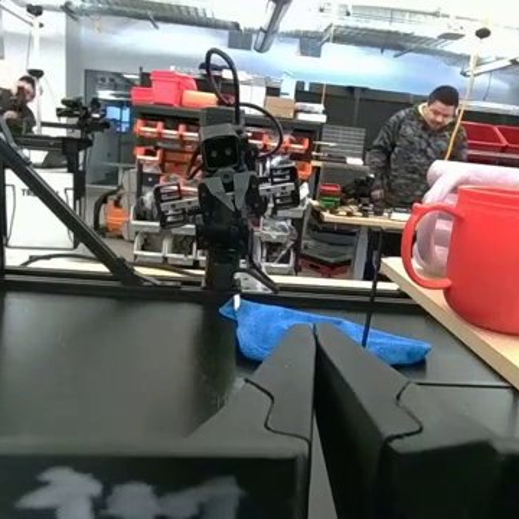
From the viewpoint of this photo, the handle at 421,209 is 32.6 centimetres away.
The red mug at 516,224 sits 29.1 centimetres from the camera.
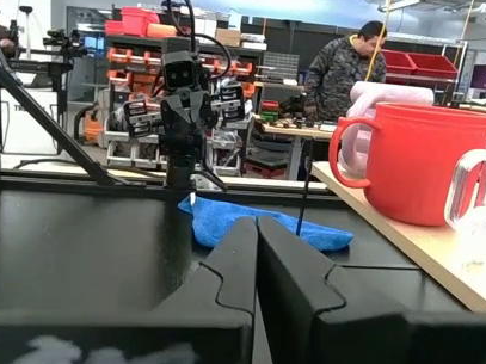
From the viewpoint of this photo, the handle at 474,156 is 21.2 centimetres away.
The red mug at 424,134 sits 29.1 centimetres from the camera.
